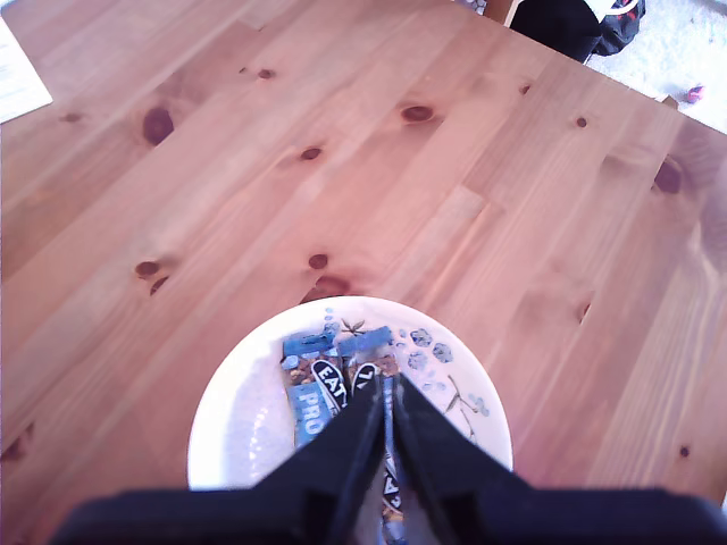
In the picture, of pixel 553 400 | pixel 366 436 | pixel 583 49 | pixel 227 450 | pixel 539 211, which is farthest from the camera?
pixel 583 49

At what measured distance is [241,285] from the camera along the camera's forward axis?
0.392m

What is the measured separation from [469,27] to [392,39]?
0.083m

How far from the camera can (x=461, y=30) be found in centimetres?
53.0

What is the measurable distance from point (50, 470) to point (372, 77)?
0.411 m

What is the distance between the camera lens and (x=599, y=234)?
43.1 centimetres

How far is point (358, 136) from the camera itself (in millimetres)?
461

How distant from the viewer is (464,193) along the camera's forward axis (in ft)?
1.447

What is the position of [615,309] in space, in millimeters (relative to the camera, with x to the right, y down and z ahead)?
(189, 24, 401)

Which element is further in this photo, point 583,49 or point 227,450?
point 583,49

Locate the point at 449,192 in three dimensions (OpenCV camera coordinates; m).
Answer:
(0.067, -0.074, 0.441)

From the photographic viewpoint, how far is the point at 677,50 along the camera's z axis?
1.669 meters

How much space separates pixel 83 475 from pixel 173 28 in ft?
1.349

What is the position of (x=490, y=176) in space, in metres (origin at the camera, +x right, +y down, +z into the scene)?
(0.104, -0.090, 0.451)

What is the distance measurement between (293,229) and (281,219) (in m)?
0.014

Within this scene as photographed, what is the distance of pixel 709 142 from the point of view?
1.581ft

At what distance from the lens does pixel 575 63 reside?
0.518 metres

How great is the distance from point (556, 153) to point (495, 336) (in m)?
0.190

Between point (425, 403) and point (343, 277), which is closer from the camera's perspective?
point (425, 403)

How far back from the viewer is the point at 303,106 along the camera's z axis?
1.553 ft

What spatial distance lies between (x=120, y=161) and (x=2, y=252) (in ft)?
0.373

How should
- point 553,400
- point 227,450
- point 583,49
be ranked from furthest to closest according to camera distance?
point 583,49 > point 553,400 > point 227,450

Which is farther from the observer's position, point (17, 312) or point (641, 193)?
point (641, 193)
